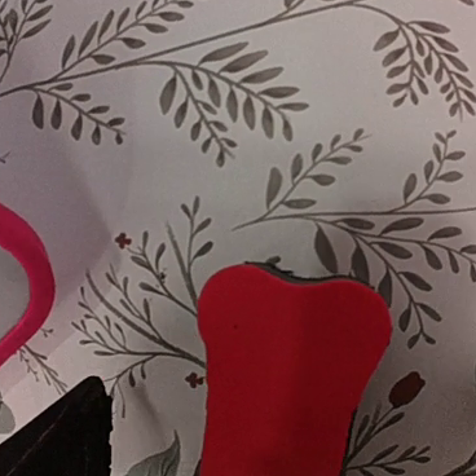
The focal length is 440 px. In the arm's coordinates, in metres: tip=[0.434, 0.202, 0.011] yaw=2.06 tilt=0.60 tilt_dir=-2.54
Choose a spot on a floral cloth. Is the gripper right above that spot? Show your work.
Floral cloth: at (415, 82)
Going straight down, the gripper lands at: (299, 403)
Gap right in the picture ≈ 0.032 m
Gap up in the picture ≈ 0.077 m
Picture right, in the arm's axes = (cos(yaw), sin(yaw)) = (cos(2.06), sin(2.06)) = (-0.470, 0.883)
Picture up, in the arm's axes = (-sin(yaw), cos(yaw)) = (-0.883, -0.470)
Move = gap right · picture right + gap up · picture up = 0.032 · (-0.470, 0.883) + 0.077 · (-0.883, -0.470) = (-0.083, -0.008) m
New position = tip + move = (0.434, 0.202) + (-0.083, -0.008) = (0.351, 0.194) m
Distance to move = √((-0.083)² + (-0.008)²) = 0.083 m
Lined up (within 0.02 m)? 0.083 ≥ 0.02, so no
